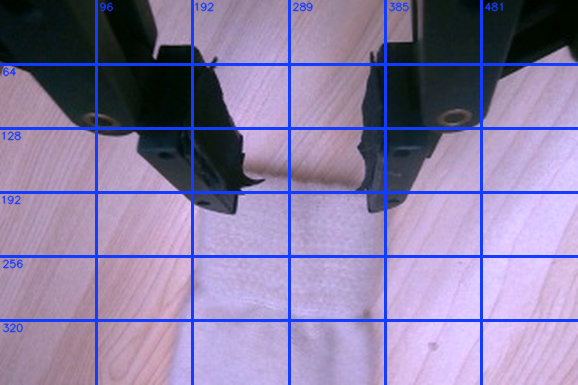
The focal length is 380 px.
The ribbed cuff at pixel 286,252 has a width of 3.2 in.
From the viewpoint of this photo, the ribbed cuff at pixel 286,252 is 6.7 in away.
